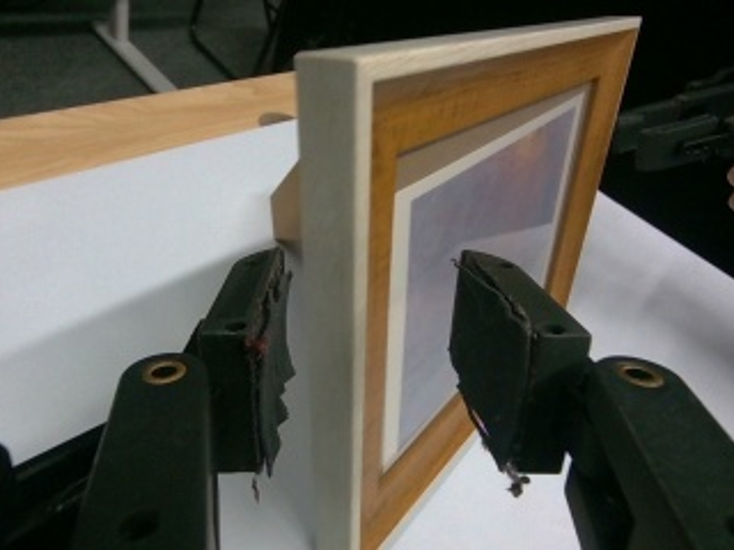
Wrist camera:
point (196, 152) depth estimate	377 mm
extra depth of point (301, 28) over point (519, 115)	1289 mm
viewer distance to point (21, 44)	1423 mm
